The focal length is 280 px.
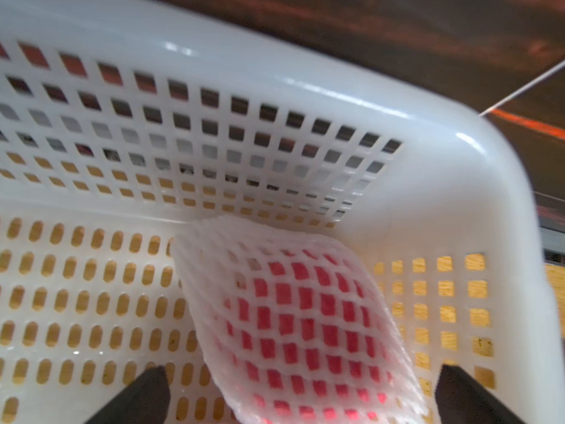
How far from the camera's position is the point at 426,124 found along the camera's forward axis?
101 millimetres

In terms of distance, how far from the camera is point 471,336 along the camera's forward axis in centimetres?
11.4

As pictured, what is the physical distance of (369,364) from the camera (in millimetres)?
106

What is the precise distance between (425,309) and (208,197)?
0.405ft

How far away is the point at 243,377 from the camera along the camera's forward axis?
106 mm

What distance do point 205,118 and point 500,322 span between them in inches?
5.29

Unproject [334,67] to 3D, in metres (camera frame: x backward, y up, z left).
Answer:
(-0.094, 0.044, -0.017)

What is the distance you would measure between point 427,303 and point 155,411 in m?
0.121

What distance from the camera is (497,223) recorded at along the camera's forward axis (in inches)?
4.33

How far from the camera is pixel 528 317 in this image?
9.8 cm

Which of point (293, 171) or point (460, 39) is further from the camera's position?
point (293, 171)

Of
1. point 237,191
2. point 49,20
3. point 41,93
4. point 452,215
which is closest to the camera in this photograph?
point 49,20

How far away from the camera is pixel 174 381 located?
0.153m

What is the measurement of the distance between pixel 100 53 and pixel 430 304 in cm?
15.7

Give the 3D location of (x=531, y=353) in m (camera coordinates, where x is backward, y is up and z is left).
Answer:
(-0.096, -0.048, -0.089)

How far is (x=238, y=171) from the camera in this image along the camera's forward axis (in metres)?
0.133

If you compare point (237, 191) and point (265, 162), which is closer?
point (265, 162)

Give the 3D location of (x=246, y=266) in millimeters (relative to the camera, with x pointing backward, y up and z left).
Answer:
(-118, -21, 14)

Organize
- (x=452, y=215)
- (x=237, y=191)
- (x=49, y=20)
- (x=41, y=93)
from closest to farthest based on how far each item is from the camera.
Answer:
1. (x=49, y=20)
2. (x=41, y=93)
3. (x=452, y=215)
4. (x=237, y=191)

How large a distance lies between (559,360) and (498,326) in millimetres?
19

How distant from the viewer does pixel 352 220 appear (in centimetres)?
16.6

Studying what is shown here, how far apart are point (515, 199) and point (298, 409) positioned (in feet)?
0.362
